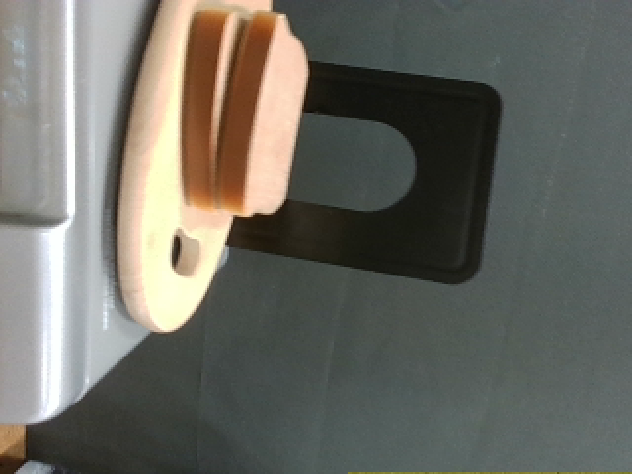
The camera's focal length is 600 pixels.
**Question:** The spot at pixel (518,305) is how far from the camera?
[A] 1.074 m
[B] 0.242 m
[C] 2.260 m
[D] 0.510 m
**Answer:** D

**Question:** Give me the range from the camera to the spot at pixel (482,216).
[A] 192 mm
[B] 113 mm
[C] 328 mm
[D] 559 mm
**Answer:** C

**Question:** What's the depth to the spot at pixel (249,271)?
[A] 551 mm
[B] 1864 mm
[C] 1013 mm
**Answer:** A

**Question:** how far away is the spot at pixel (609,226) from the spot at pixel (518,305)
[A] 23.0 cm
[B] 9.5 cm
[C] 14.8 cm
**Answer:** B

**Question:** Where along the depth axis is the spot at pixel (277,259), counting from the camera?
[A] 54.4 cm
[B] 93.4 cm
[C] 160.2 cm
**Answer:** A

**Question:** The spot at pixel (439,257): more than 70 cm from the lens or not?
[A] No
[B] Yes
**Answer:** A

